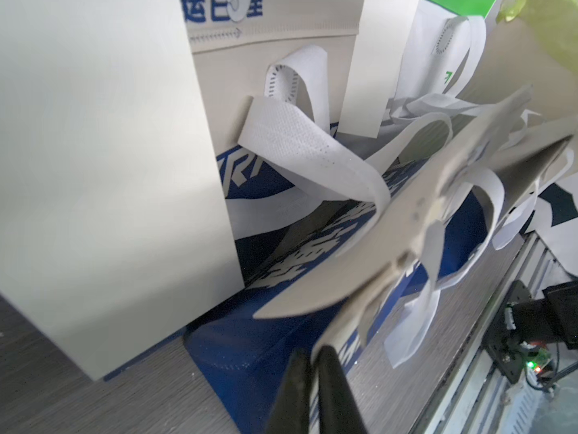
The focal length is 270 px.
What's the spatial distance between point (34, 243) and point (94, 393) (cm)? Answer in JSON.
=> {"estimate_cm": 20.8}
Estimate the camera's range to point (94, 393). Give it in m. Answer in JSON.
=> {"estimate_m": 0.224}
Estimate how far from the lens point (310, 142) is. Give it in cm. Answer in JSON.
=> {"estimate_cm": 11.3}
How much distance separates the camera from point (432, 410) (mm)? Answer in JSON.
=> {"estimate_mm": 328}
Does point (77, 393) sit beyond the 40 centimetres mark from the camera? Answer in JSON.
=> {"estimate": false}
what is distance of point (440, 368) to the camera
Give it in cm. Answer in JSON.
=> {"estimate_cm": 36.0}
